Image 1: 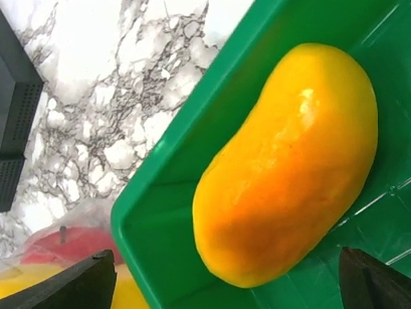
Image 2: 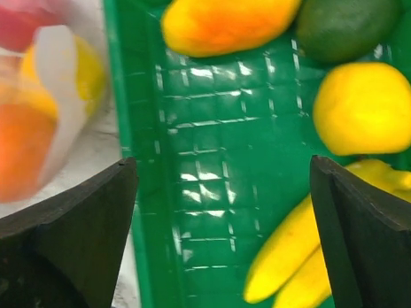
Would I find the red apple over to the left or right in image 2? left
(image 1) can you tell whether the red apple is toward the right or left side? left
